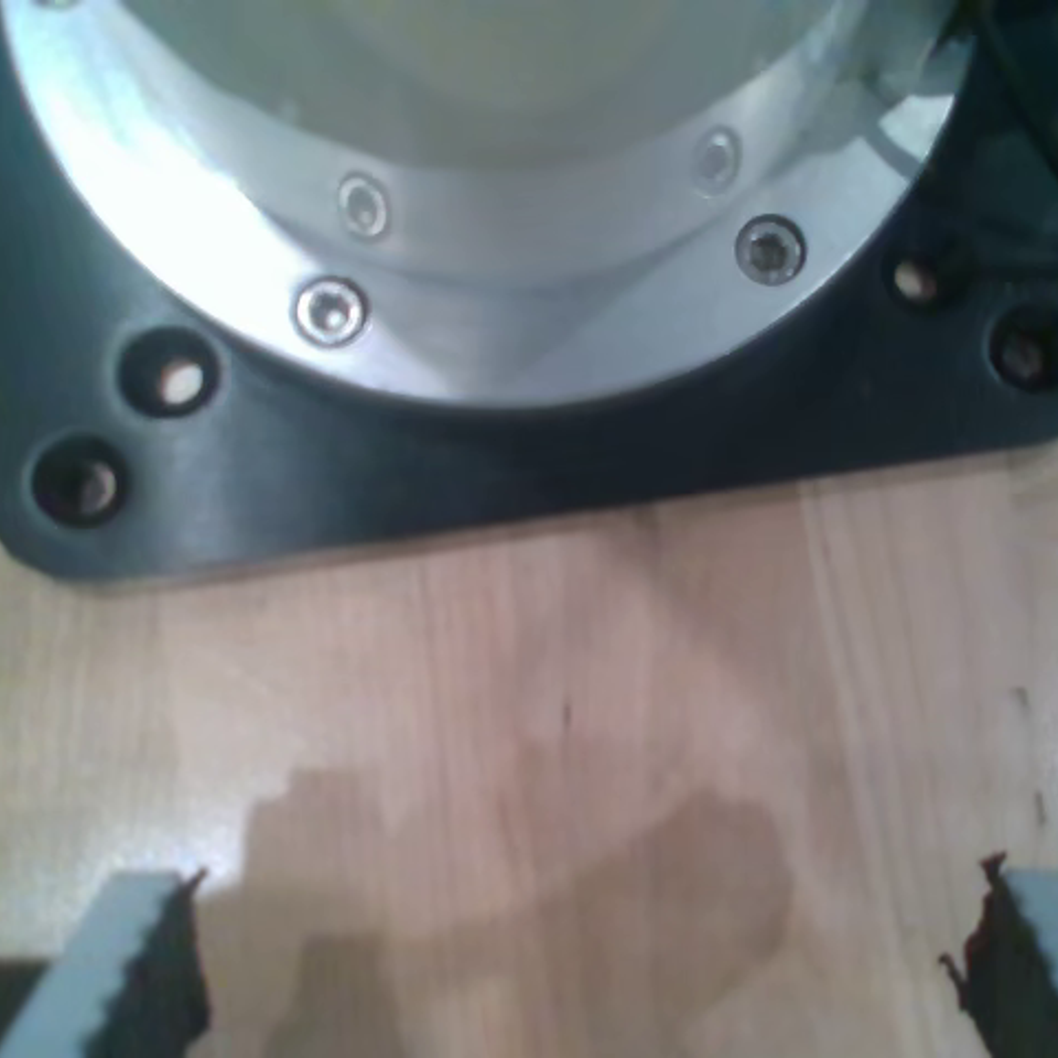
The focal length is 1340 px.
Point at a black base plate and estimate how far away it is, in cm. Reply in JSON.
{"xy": [294, 463], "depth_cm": 17.2}
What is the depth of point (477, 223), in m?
0.112
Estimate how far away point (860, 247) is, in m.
0.160
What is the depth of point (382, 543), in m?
0.173
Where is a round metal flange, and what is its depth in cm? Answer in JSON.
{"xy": [578, 276], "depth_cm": 12.8}
